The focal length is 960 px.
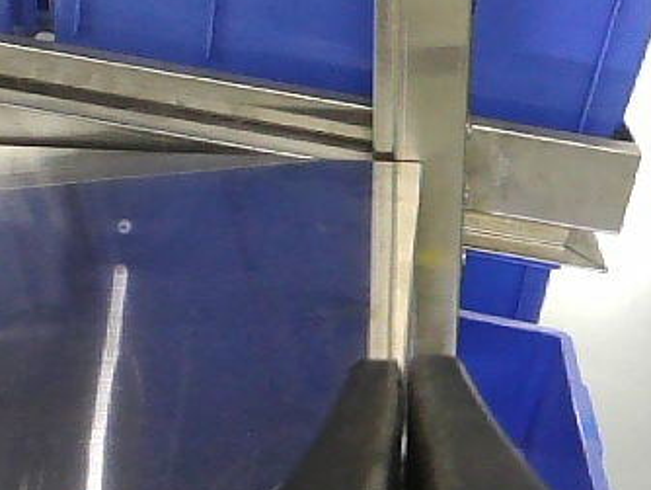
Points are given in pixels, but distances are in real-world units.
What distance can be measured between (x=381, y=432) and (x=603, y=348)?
1.94 meters

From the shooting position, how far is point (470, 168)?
0.72 meters

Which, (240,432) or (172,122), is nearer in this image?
(240,432)

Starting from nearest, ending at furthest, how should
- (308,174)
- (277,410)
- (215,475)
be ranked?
(215,475) → (277,410) → (308,174)

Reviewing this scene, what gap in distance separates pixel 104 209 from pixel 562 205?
0.34 metres

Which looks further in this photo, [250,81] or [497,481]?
[250,81]

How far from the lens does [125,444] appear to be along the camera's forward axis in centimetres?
38.2

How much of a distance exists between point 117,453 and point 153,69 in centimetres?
39.5

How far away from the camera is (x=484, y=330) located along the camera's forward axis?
1.26 metres

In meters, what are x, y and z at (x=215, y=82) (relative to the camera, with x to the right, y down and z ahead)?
(-0.081, -0.119, 0.706)

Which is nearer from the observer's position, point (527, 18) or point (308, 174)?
point (308, 174)

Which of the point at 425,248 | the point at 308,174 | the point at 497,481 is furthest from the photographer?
the point at 425,248

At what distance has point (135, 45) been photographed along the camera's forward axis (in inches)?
29.63

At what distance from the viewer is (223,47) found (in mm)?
743

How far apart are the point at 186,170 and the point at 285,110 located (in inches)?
3.80

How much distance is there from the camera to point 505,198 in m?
0.73

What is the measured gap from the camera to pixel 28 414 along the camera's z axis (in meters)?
0.40

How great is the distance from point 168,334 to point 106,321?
0.111ft

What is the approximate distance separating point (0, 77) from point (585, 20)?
17.17 inches

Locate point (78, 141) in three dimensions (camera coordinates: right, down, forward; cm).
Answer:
(-17.6, -7.5, 70.3)

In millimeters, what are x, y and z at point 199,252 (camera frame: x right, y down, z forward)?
(-69, 4, 533)

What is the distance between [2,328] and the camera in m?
0.46

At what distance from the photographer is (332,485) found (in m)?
0.09
